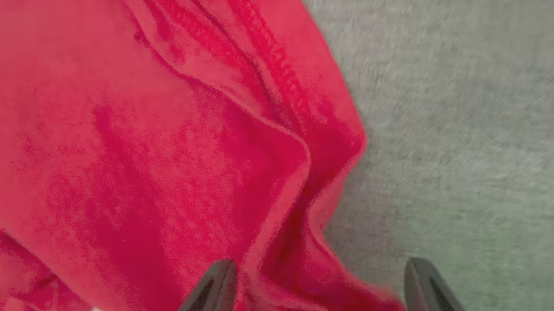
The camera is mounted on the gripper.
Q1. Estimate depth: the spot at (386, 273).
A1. 4.7 inches

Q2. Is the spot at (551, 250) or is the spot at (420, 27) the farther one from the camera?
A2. The spot at (420, 27)

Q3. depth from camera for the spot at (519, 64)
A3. 4.6 inches

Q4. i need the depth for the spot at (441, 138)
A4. 4.7 inches

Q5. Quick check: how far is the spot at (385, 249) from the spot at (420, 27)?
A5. 2.7 inches

